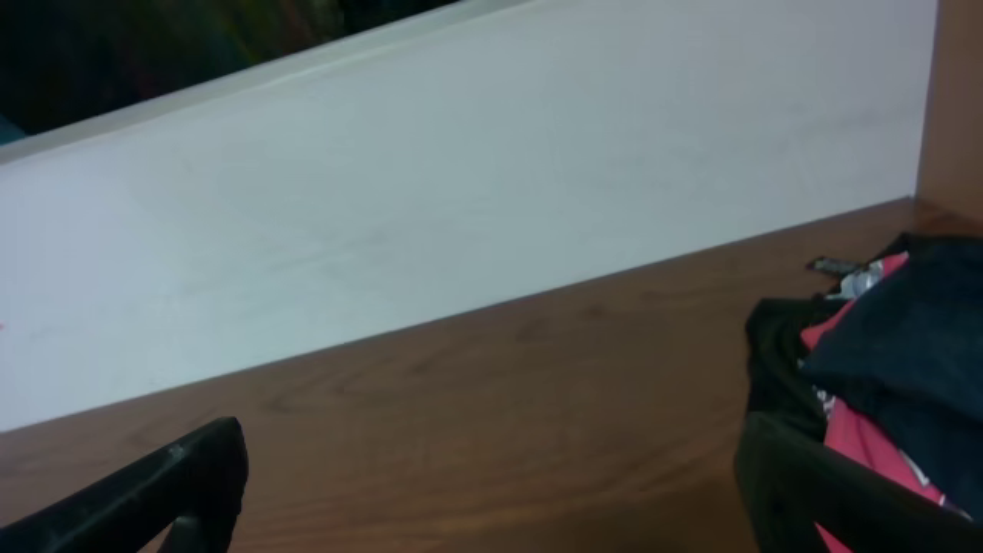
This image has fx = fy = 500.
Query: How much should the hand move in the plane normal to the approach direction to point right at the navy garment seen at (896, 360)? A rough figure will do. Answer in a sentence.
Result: It's 29 cm right and 13 cm down in the gripper's frame.
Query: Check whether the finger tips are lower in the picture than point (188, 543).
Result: No.
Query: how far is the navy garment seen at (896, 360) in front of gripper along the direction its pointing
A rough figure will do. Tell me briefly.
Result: 23 cm.
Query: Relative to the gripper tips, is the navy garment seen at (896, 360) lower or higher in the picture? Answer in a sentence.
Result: The navy garment seen at (896, 360) is higher in the picture.
